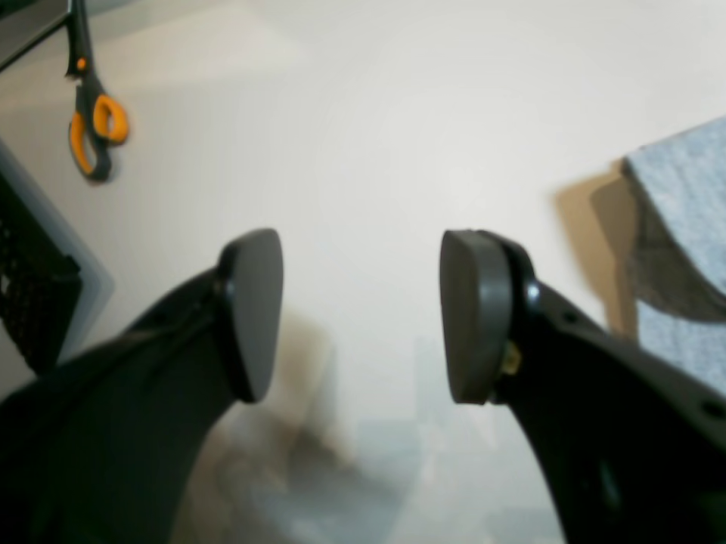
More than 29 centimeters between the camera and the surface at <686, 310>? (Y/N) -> N
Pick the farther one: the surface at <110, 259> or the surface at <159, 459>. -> the surface at <110, 259>
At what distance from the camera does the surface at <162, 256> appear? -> 36.0 centimeters
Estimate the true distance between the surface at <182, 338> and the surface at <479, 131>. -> 21.3 centimeters
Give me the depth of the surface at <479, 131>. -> 23.8 centimeters
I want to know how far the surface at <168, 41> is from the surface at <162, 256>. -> 18.9 centimeters
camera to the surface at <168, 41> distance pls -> 36.3 centimeters
